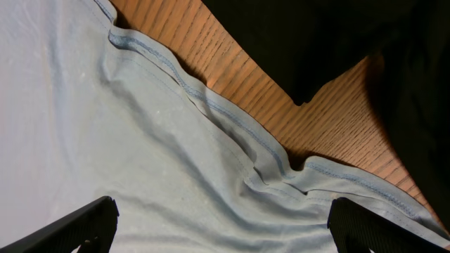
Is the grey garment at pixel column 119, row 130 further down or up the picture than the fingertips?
up
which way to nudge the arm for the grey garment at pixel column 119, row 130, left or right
left
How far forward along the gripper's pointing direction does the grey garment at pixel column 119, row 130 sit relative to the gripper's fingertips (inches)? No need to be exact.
6
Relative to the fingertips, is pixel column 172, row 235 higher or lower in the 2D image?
lower
